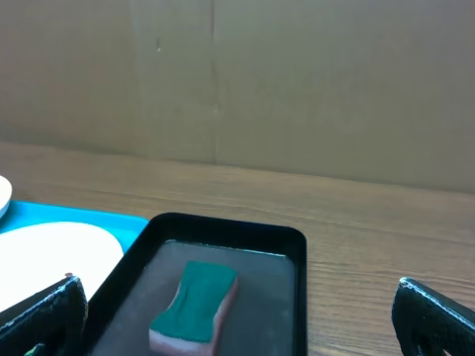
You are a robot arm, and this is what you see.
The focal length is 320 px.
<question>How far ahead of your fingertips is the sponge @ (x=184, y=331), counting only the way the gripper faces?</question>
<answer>11.3 centimetres</answer>
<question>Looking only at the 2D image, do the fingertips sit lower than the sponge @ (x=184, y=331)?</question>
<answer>No</answer>
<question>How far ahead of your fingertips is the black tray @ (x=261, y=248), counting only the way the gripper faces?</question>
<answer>25.1 centimetres</answer>
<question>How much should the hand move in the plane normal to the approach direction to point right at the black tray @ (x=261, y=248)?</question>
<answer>Right by 2.8 centimetres; down by 17.3 centimetres</answer>
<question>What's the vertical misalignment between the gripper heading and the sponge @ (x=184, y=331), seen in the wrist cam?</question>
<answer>Down by 15.3 centimetres</answer>
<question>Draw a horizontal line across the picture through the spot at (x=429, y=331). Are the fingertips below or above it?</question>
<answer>Above</answer>
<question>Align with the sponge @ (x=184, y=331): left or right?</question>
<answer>Left</answer>
